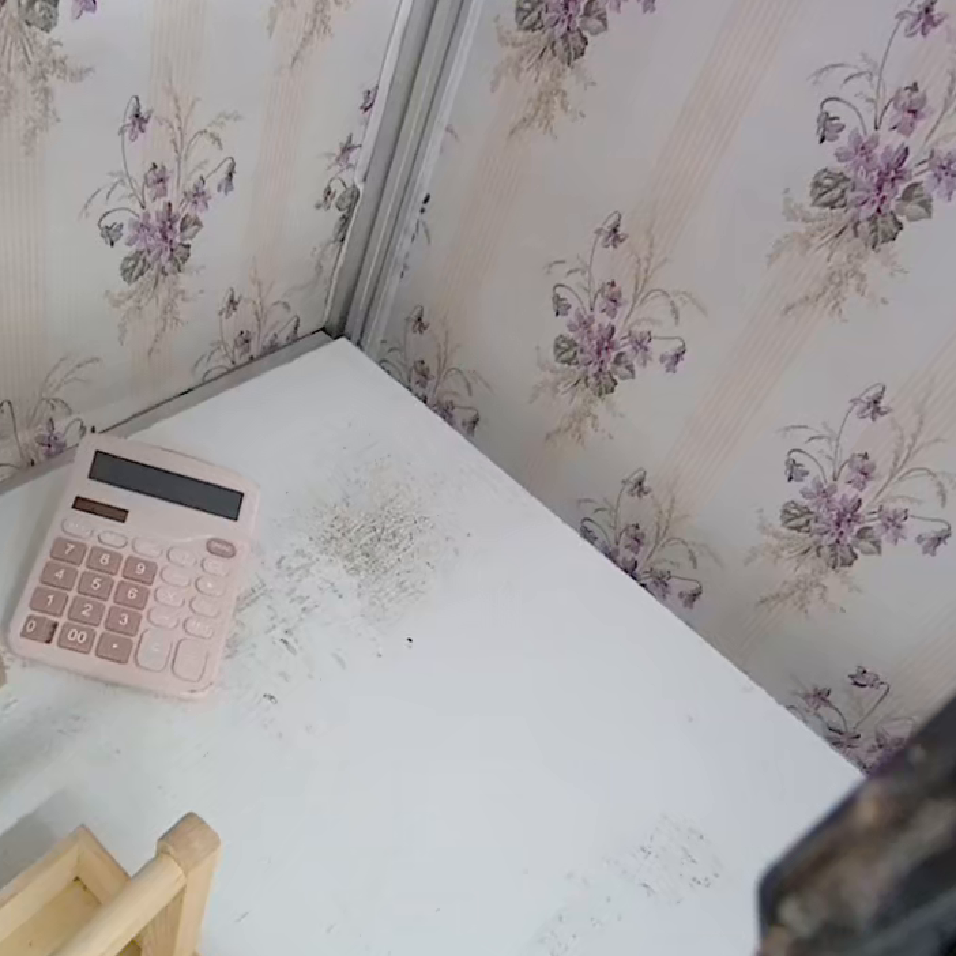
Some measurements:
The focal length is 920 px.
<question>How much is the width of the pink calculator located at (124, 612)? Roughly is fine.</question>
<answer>Around 12cm, I'd say.</answer>
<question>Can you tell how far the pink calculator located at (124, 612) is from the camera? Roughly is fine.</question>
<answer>The camera is 54cm from the pink calculator located at (124, 612).</answer>
